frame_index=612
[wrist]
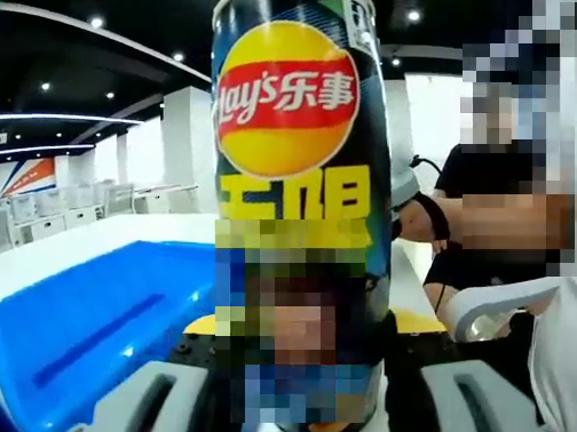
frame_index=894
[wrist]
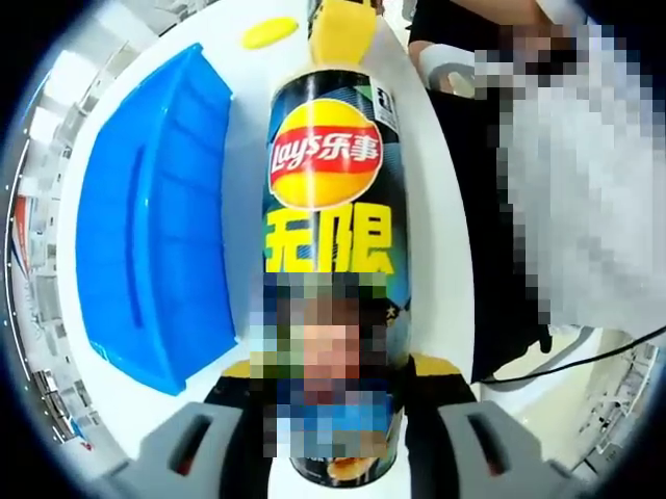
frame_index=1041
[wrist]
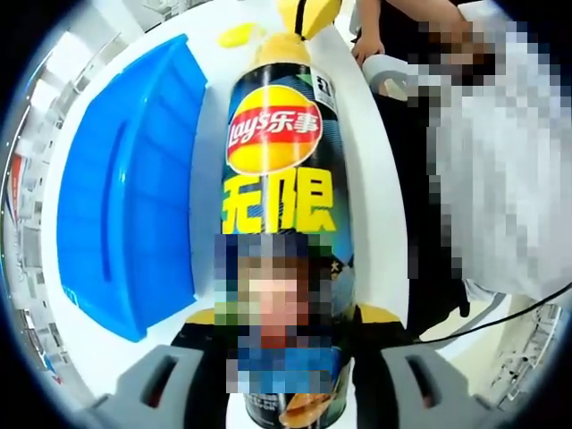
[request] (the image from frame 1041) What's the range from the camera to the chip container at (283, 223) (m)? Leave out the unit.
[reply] 0.064
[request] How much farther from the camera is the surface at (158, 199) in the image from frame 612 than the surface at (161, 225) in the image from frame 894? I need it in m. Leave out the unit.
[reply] 2.627
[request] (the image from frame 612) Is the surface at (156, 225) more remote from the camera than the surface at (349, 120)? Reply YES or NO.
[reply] YES.
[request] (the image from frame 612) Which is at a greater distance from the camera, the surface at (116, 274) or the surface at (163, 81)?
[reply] surface at (163, 81)
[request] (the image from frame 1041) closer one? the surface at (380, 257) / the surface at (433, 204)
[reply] surface at (380, 257)
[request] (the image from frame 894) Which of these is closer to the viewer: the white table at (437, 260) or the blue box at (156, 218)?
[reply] blue box
